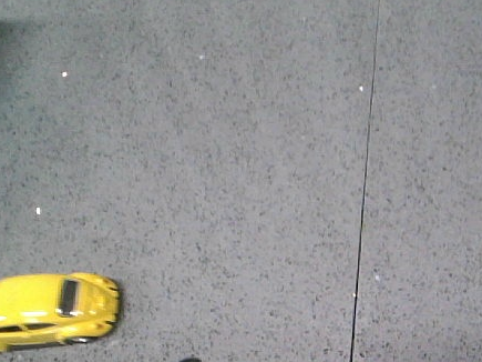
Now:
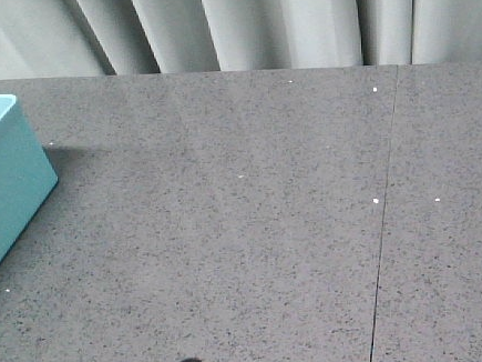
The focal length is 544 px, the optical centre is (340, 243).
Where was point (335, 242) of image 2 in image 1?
[315, 140]
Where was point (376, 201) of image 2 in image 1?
[361, 89]
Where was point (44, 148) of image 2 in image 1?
out of view
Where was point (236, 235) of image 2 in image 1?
[201, 132]
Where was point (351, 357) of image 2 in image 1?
[336, 274]
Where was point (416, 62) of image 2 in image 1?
out of view
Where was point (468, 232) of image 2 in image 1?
[467, 127]
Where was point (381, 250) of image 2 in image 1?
[368, 150]
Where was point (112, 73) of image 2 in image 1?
out of view
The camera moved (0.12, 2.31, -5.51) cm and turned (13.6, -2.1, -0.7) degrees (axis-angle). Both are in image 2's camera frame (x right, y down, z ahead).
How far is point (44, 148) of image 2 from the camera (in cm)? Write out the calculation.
Match in image 1: out of view, so can't triangulate
Depth ≈ 63.7 cm
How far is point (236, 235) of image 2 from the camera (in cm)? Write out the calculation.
Match in image 1: (201, 132)
Lens distortion: small
Without the rotation = (201, 132) rotated by (-13.6, 2.1, 0.7) degrees = (225, 262)
Shift in y = 262 - 235 = 27 px
Pixels from centre = 262 - 243 = 19 px
Depth = (focal length * move down - pixels from centre * move ahead) / shift = (544 * 2.31 - 19 * (-5.51)) / 27 = (1256.64 - (-104.69)) / 27 = 1361.33 / 27 = 50.4 cm
